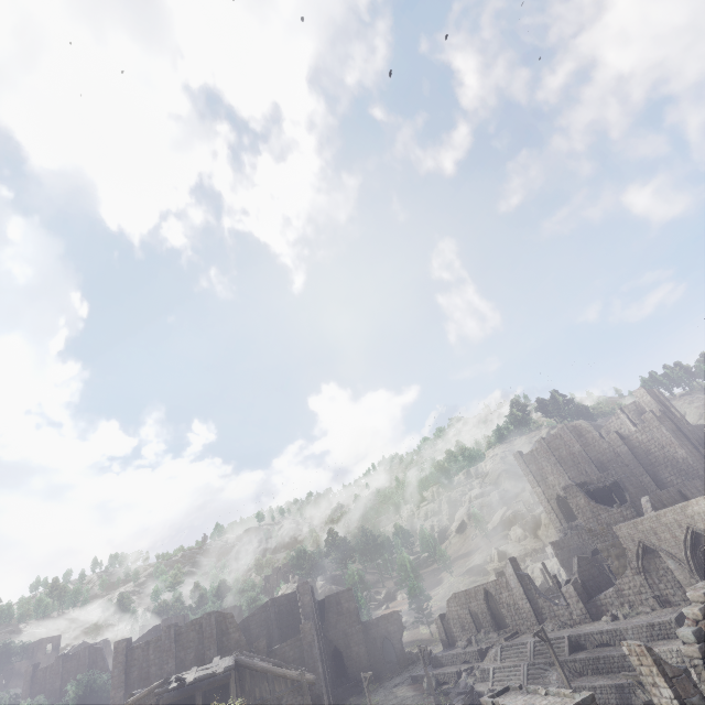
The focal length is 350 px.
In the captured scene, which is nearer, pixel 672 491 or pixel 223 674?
pixel 223 674

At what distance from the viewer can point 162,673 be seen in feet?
119

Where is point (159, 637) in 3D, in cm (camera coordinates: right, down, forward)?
(-2091, 3080, 3812)

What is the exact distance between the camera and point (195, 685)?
25.0 meters

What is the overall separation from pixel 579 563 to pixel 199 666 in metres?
35.8

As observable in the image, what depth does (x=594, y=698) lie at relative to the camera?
14.5 metres

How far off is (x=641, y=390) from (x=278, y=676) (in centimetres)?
5499

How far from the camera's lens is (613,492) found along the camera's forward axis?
47156mm

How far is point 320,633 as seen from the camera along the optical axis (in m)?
45.1

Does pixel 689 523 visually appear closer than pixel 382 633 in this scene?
Yes

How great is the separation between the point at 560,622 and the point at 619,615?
21.2 feet

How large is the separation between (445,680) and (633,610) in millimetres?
20469

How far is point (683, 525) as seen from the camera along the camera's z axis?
2611 centimetres

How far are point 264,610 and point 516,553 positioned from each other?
5387 centimetres

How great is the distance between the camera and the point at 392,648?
50906 millimetres

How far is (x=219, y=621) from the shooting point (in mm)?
38844

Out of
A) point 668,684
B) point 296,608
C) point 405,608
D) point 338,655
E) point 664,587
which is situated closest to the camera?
point 668,684

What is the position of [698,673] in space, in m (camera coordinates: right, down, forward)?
(14.83, 13.74, 15.09)

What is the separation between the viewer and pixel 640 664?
48.9 ft

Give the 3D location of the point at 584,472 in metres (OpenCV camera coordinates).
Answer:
(33.26, 17.14, 50.56)

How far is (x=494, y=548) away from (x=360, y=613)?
1353 inches

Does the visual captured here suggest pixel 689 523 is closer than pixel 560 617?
Yes

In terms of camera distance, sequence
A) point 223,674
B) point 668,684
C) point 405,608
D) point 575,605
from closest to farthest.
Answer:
point 668,684
point 223,674
point 575,605
point 405,608
